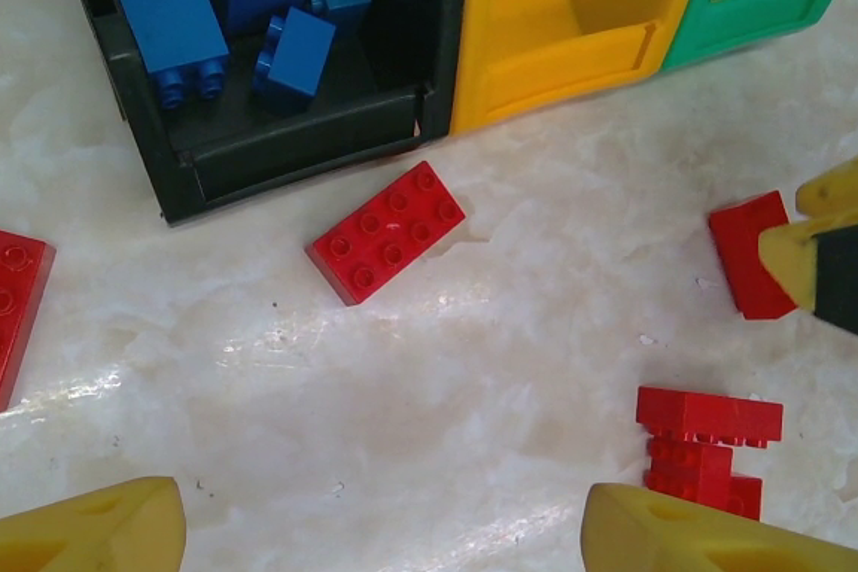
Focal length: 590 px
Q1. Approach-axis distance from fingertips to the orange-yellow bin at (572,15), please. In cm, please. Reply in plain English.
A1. Approximately 26.9 centimetres.

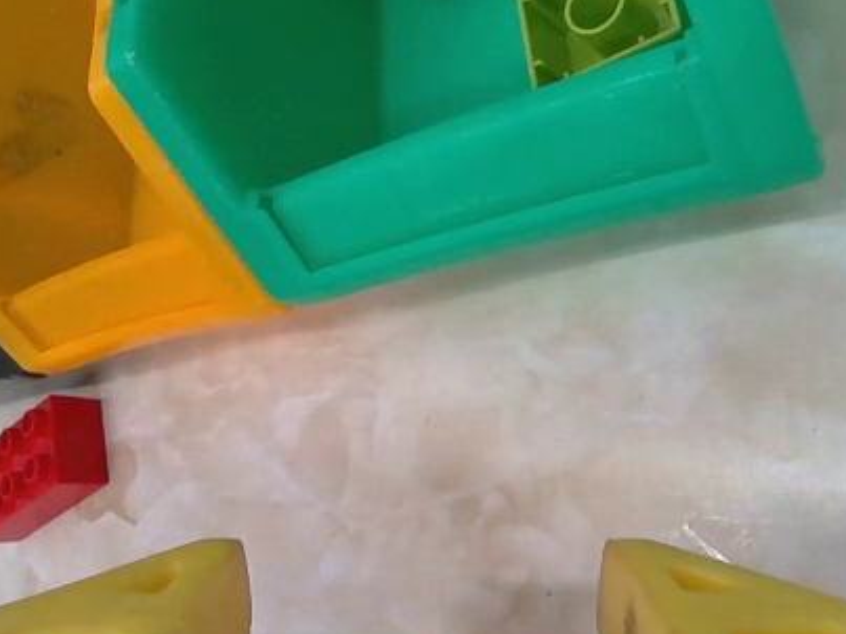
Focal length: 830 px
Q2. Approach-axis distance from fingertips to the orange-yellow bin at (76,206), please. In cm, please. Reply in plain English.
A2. Approximately 19.5 centimetres.

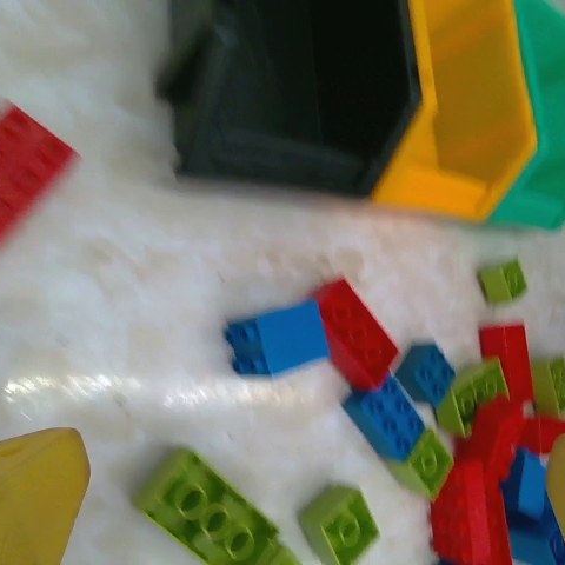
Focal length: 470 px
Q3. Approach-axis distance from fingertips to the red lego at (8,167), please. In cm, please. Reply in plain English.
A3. Approximately 11.3 centimetres.

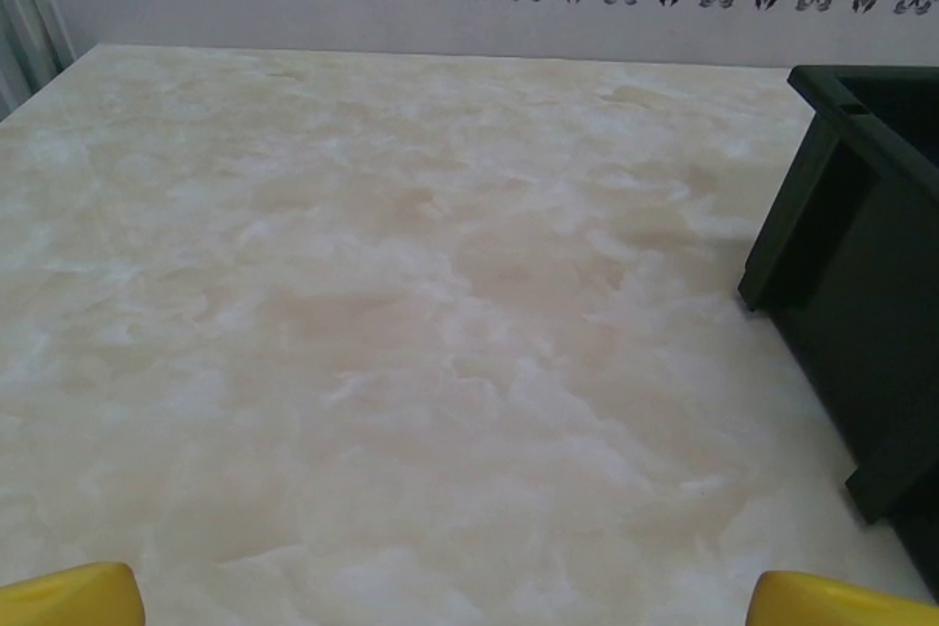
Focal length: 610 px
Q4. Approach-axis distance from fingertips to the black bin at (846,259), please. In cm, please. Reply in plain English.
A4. Approximately 11.2 centimetres.

